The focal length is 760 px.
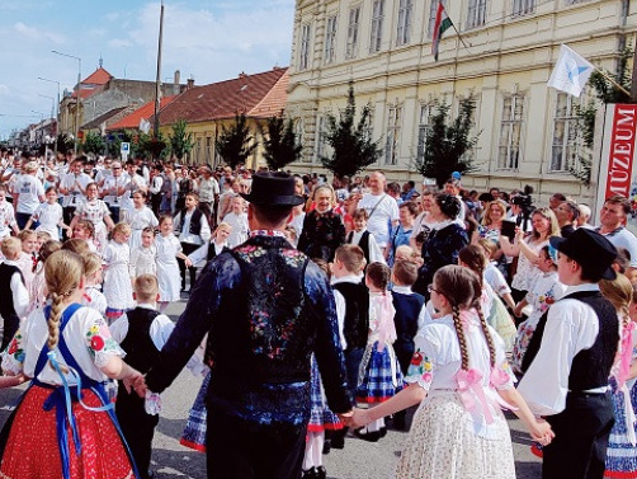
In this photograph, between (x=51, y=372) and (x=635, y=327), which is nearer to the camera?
(x=51, y=372)

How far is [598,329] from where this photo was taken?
3.99 meters

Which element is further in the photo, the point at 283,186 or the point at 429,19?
the point at 429,19

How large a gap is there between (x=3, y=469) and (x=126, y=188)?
44.9ft

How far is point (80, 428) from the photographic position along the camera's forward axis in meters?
3.65

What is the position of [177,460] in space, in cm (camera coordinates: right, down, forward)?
(-106, 164, 569)

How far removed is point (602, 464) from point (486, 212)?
19.9ft

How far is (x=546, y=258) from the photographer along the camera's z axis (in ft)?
25.4

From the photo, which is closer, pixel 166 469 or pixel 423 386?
pixel 423 386

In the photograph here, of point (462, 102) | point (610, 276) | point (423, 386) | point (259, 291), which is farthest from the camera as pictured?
point (462, 102)

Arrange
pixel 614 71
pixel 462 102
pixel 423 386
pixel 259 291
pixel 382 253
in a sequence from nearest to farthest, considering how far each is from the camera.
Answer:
1. pixel 259 291
2. pixel 423 386
3. pixel 382 253
4. pixel 614 71
5. pixel 462 102

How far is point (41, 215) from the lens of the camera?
12334 mm

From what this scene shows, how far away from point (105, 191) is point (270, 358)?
46.9ft

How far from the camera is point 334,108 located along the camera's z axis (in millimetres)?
30978

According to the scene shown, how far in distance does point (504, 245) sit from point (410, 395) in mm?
5432

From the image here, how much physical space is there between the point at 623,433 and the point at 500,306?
1.64m

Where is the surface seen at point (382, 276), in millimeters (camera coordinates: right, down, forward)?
(510, 292, 6247)

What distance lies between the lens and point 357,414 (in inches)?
147

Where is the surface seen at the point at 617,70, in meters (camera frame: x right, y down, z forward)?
(6.62, -3.78, 17.35)

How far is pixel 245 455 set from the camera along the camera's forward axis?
3395 mm

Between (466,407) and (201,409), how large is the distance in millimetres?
1995

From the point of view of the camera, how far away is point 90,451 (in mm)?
3656

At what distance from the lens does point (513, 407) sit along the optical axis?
3857 millimetres
